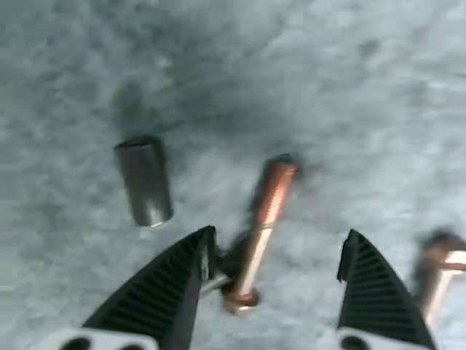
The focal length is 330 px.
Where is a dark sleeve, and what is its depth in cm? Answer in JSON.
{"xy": [144, 181], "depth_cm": 13.0}
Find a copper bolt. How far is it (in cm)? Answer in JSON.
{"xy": [263, 215], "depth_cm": 13.8}
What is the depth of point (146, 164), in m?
0.128
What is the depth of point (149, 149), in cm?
12.7
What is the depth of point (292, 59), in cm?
12.4
